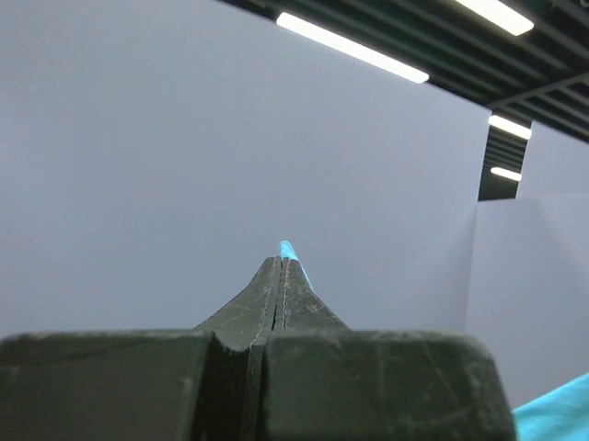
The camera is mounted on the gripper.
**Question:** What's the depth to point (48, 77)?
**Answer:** 547 millimeters from the camera.

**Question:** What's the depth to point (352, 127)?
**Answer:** 787 millimeters from the camera.

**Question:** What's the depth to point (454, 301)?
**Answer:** 1013 millimeters from the camera.

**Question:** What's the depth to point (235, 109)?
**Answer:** 674 millimeters from the camera.

